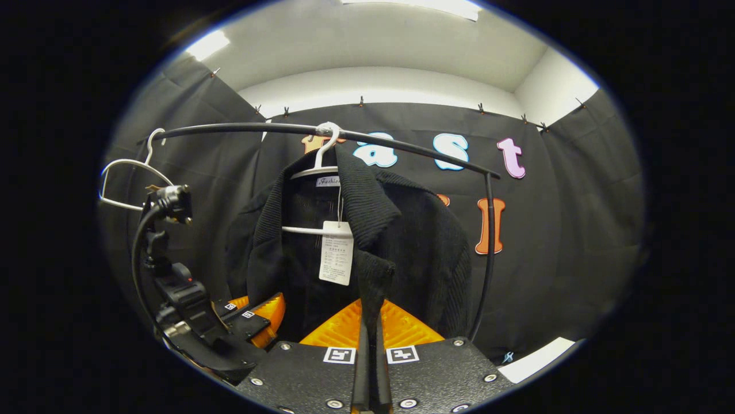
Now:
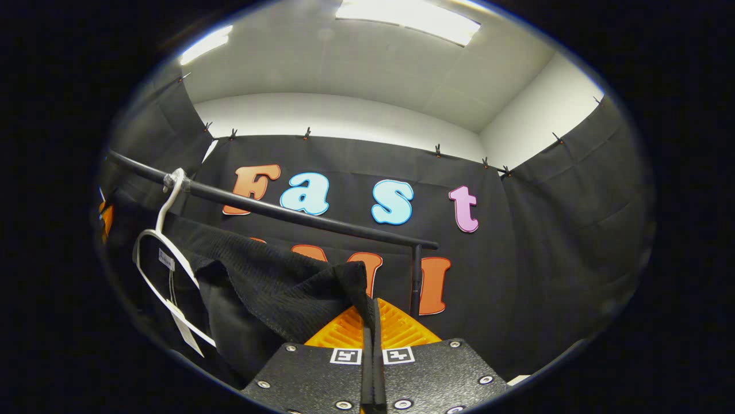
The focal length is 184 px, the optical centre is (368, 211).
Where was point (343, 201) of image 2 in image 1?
[409, 153]
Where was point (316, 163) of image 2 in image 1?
[377, 124]
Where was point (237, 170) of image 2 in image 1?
[303, 140]
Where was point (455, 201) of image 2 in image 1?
[503, 151]
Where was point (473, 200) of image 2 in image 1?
[518, 150]
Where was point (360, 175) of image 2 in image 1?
[419, 131]
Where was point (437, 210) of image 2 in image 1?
[490, 158]
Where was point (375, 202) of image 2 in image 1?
[437, 152]
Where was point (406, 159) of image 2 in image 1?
[455, 116]
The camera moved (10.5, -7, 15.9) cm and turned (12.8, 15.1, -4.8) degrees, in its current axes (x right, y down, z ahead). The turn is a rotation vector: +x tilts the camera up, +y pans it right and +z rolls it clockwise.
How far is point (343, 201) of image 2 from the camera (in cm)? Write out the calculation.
Match in image 1: (409, 153)
Lens distortion: too large to triangulate
Depth ≈ 87.2 cm
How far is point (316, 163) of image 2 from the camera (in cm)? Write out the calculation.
Match in image 1: (377, 124)
Lens distortion: too large to triangulate
Depth ≈ 95.3 cm
